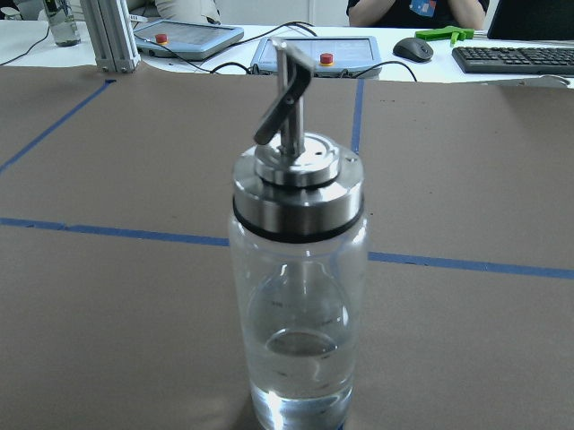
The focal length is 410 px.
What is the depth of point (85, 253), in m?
0.362
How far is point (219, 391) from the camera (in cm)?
26.3
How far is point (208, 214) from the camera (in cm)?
40.4
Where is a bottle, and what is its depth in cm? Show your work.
Location: (300, 295)
Endpoints: (229, 232), (367, 239)
Size in the image = √((367 − 229)² + (239 − 232)²) = 138 px
Actual size ≈ 5.5 cm
Depth = focal length × actual size ÷ size in the image = 410 × 5.5 ÷ 138 = 16.3 cm
